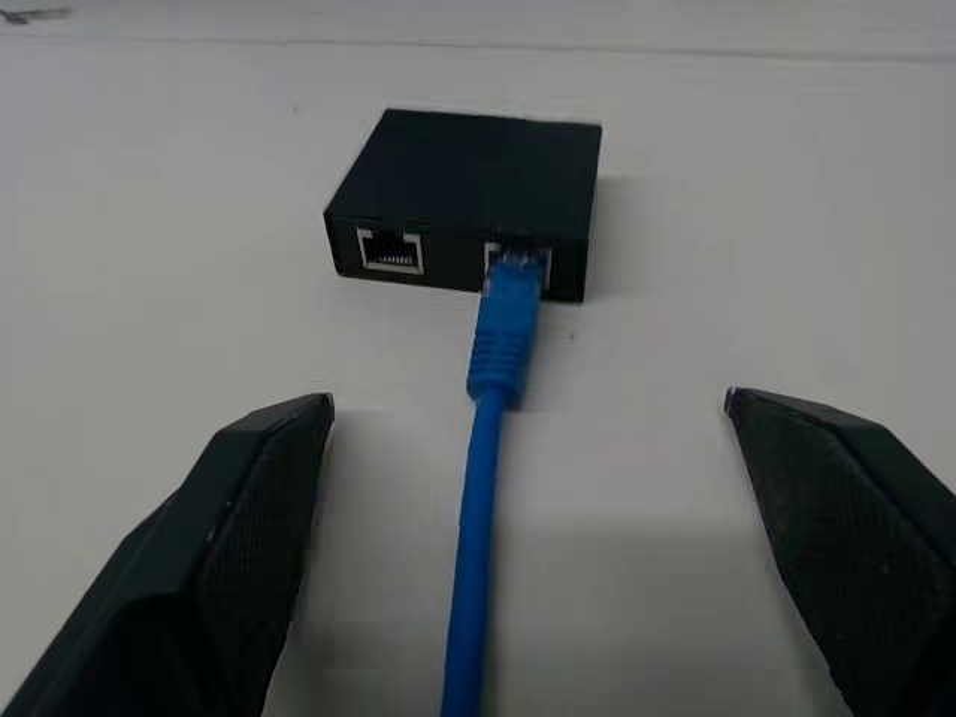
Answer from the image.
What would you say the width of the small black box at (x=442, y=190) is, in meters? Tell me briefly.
The small black box at (x=442, y=190) is roughly 0.055m across.
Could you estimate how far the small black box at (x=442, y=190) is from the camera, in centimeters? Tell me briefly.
The distance between the lens and the small black box at (x=442, y=190) is 12.8cm.
